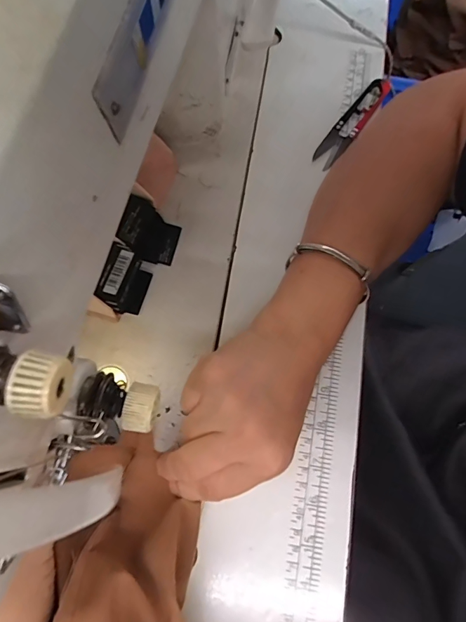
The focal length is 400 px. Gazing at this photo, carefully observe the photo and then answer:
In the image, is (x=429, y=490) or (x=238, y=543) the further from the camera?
(x=429, y=490)

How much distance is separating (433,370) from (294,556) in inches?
11.41

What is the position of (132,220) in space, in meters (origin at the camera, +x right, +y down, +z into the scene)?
(-0.075, -0.068, 0.302)

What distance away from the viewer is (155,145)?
1.038ft

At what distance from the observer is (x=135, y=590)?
0.722 ft

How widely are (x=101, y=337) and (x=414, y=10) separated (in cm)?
61.6

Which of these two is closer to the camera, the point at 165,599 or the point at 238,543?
the point at 165,599

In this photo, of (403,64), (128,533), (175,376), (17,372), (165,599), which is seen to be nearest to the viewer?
(17,372)

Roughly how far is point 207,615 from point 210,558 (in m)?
0.031

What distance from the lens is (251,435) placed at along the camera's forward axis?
0.214m

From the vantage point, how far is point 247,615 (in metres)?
0.257

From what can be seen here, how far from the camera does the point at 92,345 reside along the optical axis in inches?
11.98

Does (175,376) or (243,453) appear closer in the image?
(243,453)

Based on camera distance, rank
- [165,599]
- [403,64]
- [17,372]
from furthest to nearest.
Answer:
[403,64] > [165,599] > [17,372]

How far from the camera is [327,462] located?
0.943 feet

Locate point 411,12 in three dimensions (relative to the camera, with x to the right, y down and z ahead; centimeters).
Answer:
(25.1, -41.9, 56.5)

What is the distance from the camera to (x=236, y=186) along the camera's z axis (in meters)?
0.344

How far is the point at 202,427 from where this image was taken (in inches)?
9.12

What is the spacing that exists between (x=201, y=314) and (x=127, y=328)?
0.058 meters

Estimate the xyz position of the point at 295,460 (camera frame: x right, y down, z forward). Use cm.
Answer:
(4.5, 10.7, 28.6)

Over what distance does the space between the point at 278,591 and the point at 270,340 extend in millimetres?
166

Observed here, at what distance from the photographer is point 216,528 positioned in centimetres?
27.1
